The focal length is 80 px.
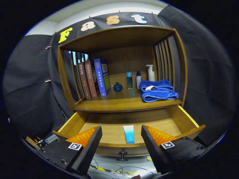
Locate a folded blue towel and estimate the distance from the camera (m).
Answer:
(158, 90), 0.345 m

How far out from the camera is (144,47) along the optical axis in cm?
55.5

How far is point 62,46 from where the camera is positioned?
10.93 inches

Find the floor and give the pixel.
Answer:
(115, 170)

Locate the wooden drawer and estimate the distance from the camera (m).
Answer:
(184,116), 0.228 m

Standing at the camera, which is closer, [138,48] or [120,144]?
[120,144]

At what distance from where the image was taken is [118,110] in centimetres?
32.7

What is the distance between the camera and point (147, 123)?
0.350 metres

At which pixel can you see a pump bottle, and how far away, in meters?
[150, 72], 0.521 meters

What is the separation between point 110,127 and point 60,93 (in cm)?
118.3

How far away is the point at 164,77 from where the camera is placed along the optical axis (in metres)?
0.484

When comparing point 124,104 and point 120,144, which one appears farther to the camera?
point 124,104

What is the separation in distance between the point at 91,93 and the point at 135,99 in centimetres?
29.1

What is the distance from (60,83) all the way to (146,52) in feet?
4.099

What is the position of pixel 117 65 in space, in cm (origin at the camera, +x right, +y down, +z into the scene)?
(-1.6, -21.9, 63.1)

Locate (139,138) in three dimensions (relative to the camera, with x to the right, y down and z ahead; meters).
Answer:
(0.080, 0.228, 0.265)

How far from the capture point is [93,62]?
49.3cm

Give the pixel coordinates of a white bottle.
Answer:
(139, 80)

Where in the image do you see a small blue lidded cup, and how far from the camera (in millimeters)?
[117, 87], 550 millimeters

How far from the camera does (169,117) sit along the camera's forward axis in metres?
0.354

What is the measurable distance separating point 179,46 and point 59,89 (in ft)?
4.955

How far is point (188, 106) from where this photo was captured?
680 millimetres

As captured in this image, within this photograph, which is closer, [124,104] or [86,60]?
[124,104]
